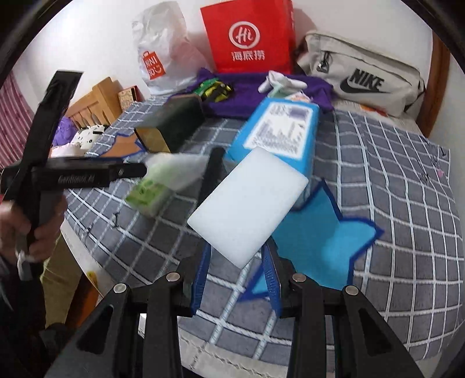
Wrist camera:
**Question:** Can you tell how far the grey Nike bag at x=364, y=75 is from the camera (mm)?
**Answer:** 268 millimetres

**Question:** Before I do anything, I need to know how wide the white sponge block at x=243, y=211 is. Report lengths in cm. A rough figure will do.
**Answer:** 5 centimetres

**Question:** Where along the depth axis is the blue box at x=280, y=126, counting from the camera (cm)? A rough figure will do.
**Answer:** 20 centimetres

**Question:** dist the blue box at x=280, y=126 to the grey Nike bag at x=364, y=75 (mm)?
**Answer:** 331 millimetres

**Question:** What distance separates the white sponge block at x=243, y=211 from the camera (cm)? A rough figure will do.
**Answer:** 11 centimetres

